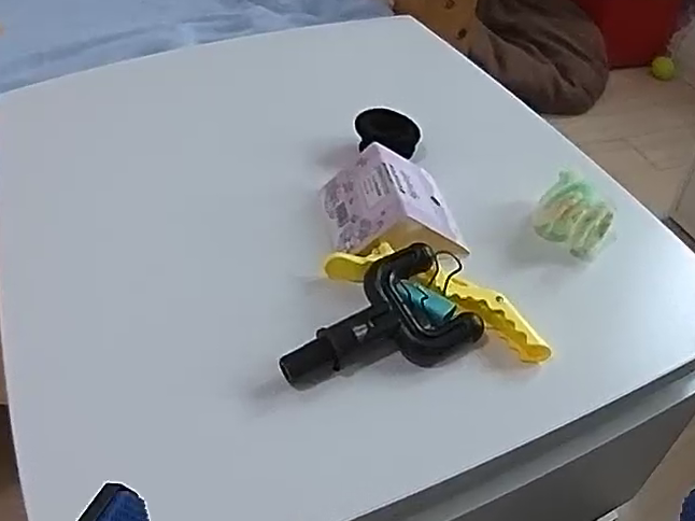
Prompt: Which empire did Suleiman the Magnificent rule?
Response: Suleiman the Magnificent ruled the Ottoman Empire.

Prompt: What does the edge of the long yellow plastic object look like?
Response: It has a wavy, scalloped edge.

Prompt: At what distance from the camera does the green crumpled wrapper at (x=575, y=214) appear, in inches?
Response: 12.7

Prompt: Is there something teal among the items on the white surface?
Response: Yes, there is a small teal item there.

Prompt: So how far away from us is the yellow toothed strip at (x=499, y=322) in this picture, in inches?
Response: 11.1

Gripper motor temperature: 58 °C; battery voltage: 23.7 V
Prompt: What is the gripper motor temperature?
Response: The gripper motor temperature is 58 °C.

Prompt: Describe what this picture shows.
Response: A few small items, including a patterned pale pink box, a yellow plastic object, a black forked piece and a greenish translucent bundle, sit on a white surface.

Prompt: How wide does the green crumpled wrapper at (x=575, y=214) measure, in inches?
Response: 1.6

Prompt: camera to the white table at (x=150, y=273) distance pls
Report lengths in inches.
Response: 11.4

